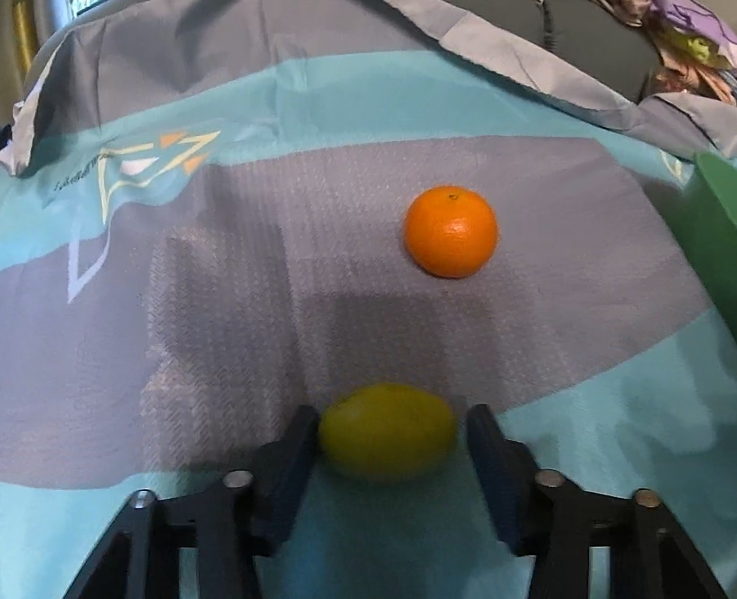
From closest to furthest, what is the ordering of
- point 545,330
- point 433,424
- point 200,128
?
point 433,424, point 545,330, point 200,128

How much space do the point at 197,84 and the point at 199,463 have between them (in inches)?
16.05

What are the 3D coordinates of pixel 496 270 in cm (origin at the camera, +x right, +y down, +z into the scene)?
(6.7, -1.6, 17.3)

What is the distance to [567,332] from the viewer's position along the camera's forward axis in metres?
0.15

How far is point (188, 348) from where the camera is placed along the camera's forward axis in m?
0.12

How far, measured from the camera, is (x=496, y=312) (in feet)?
0.52

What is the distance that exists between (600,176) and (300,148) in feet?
0.67

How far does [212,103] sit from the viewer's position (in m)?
0.30

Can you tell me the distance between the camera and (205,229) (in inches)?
5.86

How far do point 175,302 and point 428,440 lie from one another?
108 mm

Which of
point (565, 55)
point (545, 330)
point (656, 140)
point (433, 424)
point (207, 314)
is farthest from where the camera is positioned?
point (565, 55)

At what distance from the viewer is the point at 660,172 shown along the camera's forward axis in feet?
0.88

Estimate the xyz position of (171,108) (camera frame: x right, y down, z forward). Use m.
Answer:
(-0.228, -0.220, 0.307)

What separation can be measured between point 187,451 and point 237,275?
8.0cm

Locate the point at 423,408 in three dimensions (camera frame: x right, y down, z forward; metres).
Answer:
(0.017, 0.033, 0.102)

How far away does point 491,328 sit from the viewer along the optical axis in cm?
15.4

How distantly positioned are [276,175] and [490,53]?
0.32 meters

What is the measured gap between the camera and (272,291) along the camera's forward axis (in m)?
0.15

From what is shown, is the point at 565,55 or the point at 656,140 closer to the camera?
the point at 656,140

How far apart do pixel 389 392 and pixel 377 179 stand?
0.421 feet

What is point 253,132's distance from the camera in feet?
0.82

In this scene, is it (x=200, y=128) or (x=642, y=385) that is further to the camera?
(x=200, y=128)

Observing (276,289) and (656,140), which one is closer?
(276,289)
